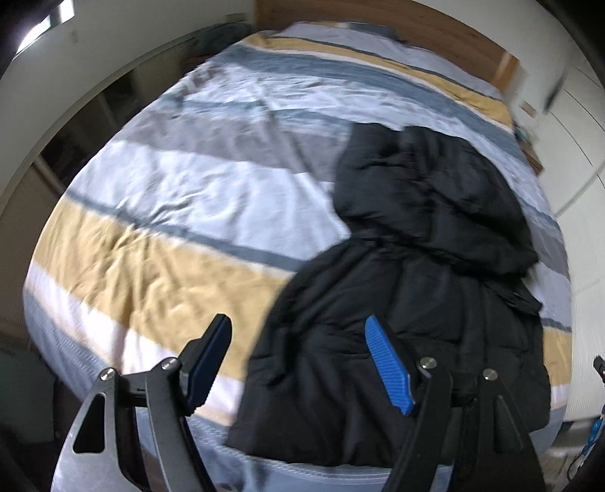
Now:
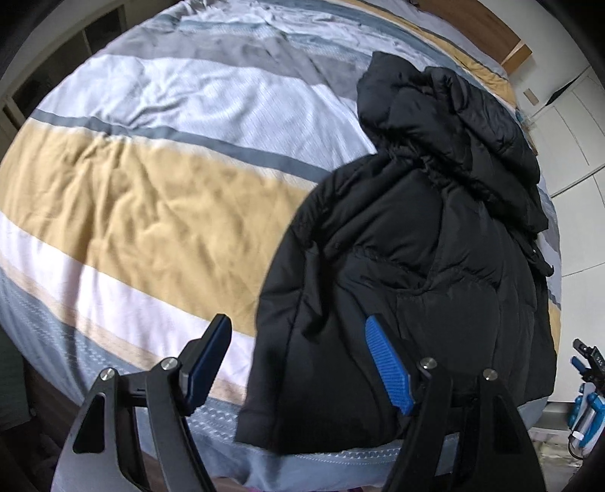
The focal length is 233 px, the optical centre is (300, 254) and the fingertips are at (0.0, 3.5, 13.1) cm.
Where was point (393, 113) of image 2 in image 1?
[356, 201]
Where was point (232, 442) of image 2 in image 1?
[228, 455]
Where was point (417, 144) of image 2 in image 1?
[379, 225]
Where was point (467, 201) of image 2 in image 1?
[427, 269]
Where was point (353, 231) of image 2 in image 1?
[313, 314]
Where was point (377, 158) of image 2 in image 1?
[340, 248]
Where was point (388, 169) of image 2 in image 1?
[346, 258]
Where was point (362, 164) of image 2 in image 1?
[324, 257]
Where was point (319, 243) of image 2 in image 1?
[287, 323]
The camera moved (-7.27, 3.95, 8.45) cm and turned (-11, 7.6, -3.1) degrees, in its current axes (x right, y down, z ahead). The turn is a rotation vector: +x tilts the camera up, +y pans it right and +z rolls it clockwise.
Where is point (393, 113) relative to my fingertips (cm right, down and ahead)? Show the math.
Same point in image 1: (356, 201)
Lens distortion: too large to triangulate
Estimated depth: about 23.5 cm
Right of the camera: about 11.7 cm
Down from the camera: about -17.7 cm
From the fingertips = (right, down, depth) - fingertips = (11.7, -17.7, 23.5) - (0.0, 3.5, 13.1) = (11.7, -21.2, 10.4) cm
Between the fingers? no
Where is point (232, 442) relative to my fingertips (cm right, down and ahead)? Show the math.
Same point in image 1: (228, 455)
Lens distortion: too large to triangulate
Estimated depth: about 16.4 cm
Right of the camera: about -6.6 cm
Down from the camera: about 18.2 cm
From the fingertips = (right, down, depth) - fingertips = (-6.6, 18.2, 16.4) - (0.0, 3.5, 13.1) = (-6.6, 14.7, 3.3) cm
Between the fingers? no
